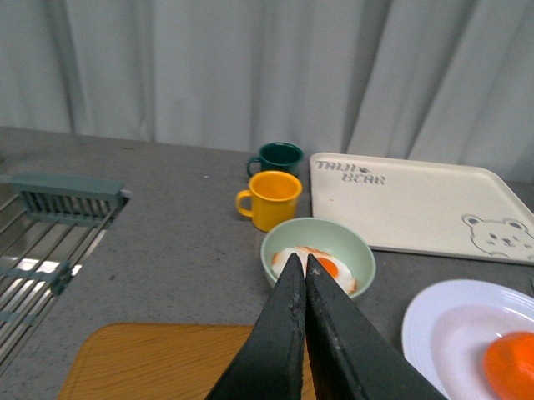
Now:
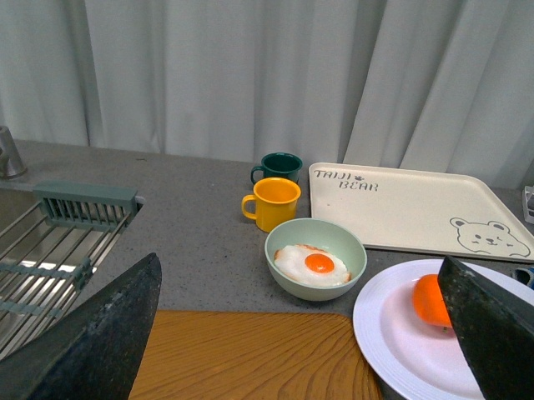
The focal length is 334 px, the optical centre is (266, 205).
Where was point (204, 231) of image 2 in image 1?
[195, 229]
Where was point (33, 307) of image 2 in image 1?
[8, 314]
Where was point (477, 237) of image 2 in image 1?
[492, 236]
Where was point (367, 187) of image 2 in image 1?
[373, 181]
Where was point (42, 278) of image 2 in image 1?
[20, 280]
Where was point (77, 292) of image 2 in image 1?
[55, 297]
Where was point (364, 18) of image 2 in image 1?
out of view
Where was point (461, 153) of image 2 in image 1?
[475, 144]
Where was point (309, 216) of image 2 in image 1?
[310, 212]
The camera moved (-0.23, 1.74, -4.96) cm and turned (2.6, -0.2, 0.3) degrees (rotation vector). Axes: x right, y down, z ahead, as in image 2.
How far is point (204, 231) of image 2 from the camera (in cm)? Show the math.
Same point in image 1: (195, 229)
Lens distortion: small
Corrected for the turn = (195, 229) rotated by (-2.6, 0.2, -0.3) degrees = (196, 245)
Shift in y = 245 - 231 = 14 px
Pixels from centre = 245 - 205 = 40 px
Depth = (focal length * move down - pixels from centre * move ahead) / shift = (334 * 1.74 - 40 * (-4.96)) / 14 = (581.16 - (-198.4)) / 14 = 779.56 / 14 = 55.7 cm
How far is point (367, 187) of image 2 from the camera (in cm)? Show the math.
Same point in image 1: (373, 181)
Lens distortion: small
Corrected for the turn = (373, 181) rotated by (-2.6, 0.2, -0.3) degrees = (374, 196)
Shift in y = 196 - 187 = 9 px, too small to triangulate
Depth by eye: about 69.0 cm
